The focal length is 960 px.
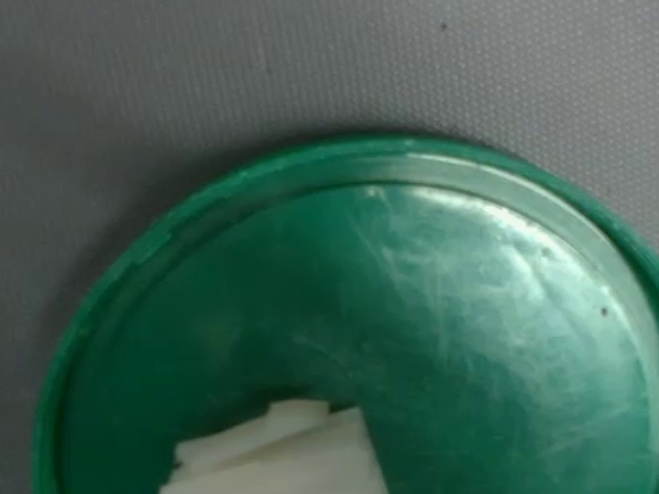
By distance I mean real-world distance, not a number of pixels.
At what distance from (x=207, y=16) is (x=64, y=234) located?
33mm

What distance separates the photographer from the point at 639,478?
5.18 inches

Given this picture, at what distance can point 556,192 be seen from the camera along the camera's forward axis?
12.0 cm

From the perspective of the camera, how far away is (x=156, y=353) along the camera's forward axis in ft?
0.406

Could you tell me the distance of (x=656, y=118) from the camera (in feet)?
0.400

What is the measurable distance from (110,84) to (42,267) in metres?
0.025

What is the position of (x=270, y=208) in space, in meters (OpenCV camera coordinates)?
(-0.007, -0.005, 0.119)

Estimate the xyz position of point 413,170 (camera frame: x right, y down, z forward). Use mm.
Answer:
(10, -9, 118)

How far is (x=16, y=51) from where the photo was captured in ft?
0.384

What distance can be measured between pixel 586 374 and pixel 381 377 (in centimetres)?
2.7

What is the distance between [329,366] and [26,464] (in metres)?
0.044

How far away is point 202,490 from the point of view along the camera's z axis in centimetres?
11.9

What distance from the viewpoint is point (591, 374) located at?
12.7 cm

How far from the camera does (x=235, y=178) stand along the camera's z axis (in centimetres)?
11.5

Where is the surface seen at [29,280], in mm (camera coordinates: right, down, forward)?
(-38, 4, 125)

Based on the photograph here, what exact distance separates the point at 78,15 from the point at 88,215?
0.024m

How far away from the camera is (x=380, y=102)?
0.394 ft
